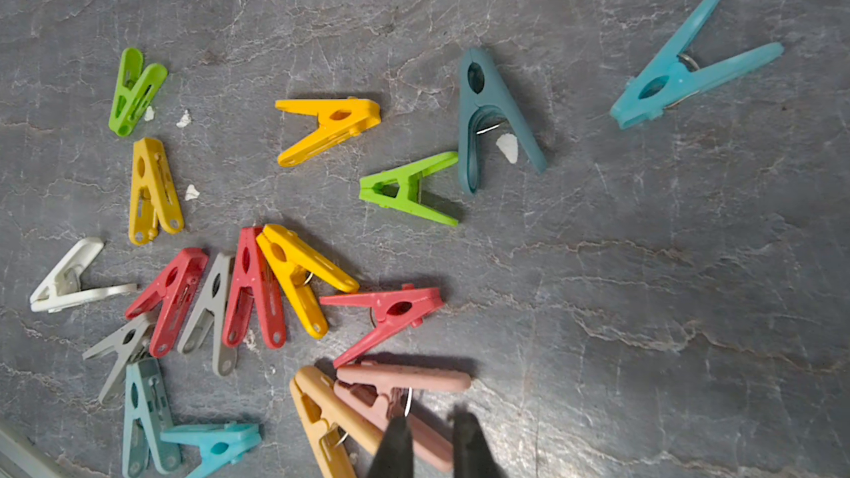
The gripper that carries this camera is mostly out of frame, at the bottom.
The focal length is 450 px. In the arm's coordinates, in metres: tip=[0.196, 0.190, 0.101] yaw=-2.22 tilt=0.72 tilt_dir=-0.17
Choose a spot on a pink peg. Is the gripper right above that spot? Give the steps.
Pink peg: at (398, 379)
Going straight down, the gripper lands at: (513, 361)
Error right in the image ≈ -0.044 m
Error up in the image ≈ -0.007 m
Image right, in the arm's axes = (cos(yaw), sin(yaw)) = (cos(-2.22), sin(-2.22)) = (-0.605, -0.797)
Image up, in the arm's axes = (-sin(yaw), cos(yaw)) = (0.797, -0.605)
Move = error right · image right + error up · image up = -0.044 · (-0.605, -0.797) + (-0.007) · (0.797, -0.605) = (0.021, 0.039) m
New position = tip + move = (0.196, 0.190) + (0.021, 0.039) = (0.217, 0.229) m
Length of the move = √(0.021² + 0.039²) = 0.044 m
Lined up (within 0.02 m)? 0.044 ≥ 0.02, so no
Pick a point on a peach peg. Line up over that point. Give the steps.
Peach peg: at (327, 424)
Going straight down, the gripper lands at: (513, 361)
Error right in the image ≈ -0.076 m
Error up in the image ≈ -0.027 m
Image right, in the arm's axes = (cos(yaw), sin(yaw)) = (cos(-2.22), sin(-2.22)) = (-0.605, -0.797)
Image up, in the arm's axes = (-sin(yaw), cos(yaw)) = (0.797, -0.605)
Move = error right · image right + error up · image up = -0.076 · (-0.605, -0.797) + (-0.027) · (0.797, -0.605) = (0.024, 0.077) m
New position = tip + move = (0.196, 0.190) + (0.024, 0.077) = (0.220, 0.267) m
Length of the move = √(0.024² + 0.077²) = 0.081 m
Lined up before the move (within 0.02 m)? 0.081 ≥ 0.02, so no
